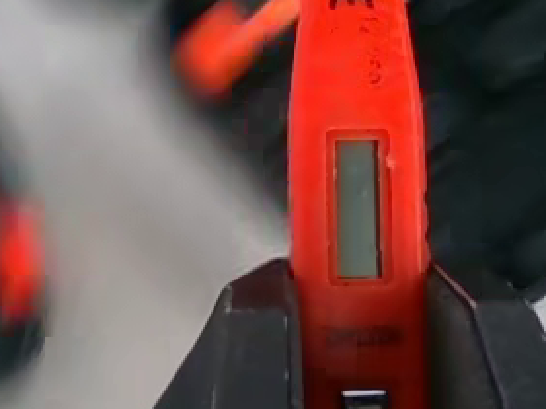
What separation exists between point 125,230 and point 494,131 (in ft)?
0.383

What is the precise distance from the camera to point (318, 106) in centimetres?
9.1

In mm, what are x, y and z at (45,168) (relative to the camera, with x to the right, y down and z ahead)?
(-66, -10, 225)

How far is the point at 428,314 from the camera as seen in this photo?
87 millimetres

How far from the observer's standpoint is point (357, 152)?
3.51 inches

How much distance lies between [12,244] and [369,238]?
14.3 cm

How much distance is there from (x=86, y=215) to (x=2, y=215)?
23 millimetres

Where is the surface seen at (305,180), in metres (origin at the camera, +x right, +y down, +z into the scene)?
(0.004, -0.003, 0.089)

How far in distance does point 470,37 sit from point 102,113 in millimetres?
117

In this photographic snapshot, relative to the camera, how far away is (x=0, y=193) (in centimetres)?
21.4

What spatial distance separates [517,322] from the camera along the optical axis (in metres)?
0.075

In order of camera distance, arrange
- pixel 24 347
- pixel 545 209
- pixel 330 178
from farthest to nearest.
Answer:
1. pixel 545 209
2. pixel 24 347
3. pixel 330 178

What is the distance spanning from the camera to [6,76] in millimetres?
237

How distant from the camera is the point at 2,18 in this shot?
0.802 feet

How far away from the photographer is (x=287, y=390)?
0.217 ft

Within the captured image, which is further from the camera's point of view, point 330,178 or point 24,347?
point 24,347

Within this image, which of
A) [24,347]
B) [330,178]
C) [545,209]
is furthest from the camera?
[545,209]

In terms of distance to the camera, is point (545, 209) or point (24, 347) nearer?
point (24, 347)

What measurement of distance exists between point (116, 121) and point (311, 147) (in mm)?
153

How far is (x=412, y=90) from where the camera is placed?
0.300ft

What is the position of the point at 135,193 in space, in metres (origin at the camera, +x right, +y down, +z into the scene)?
(-0.039, -0.003, 0.223)

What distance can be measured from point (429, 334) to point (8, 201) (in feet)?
0.516
